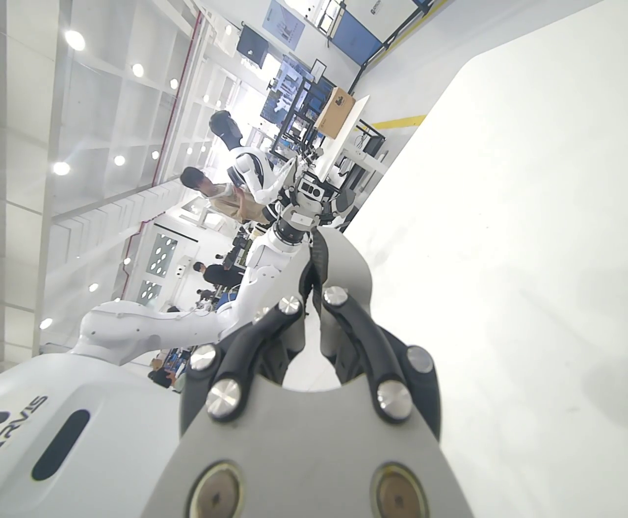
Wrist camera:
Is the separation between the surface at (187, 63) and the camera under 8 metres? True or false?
true
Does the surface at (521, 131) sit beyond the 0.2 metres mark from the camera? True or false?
true
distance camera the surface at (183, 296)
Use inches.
I'd say 206.2 inches.
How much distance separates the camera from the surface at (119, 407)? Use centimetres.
It's 32.1 centimetres away.
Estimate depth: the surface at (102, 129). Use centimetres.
Roughly 370.6 centimetres.
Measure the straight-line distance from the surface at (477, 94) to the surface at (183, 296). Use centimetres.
My estimate is 613.3 centimetres.
